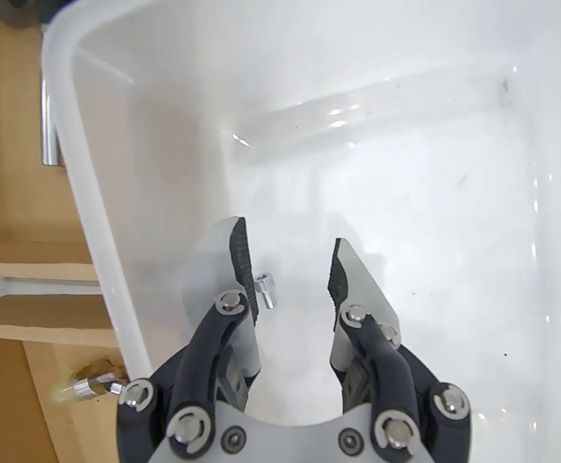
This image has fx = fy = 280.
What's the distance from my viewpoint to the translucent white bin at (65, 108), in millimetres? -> Depth: 97 millimetres.
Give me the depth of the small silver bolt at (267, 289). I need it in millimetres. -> The small silver bolt at (267, 289) sits about 179 millimetres away.
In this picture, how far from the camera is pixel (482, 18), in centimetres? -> 14.1 centimetres from the camera.
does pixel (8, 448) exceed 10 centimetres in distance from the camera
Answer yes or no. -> yes
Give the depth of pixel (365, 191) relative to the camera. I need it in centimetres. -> About 16.3 centimetres from the camera.
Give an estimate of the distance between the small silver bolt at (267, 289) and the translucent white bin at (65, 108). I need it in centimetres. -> Straight line: 13.3 centimetres.
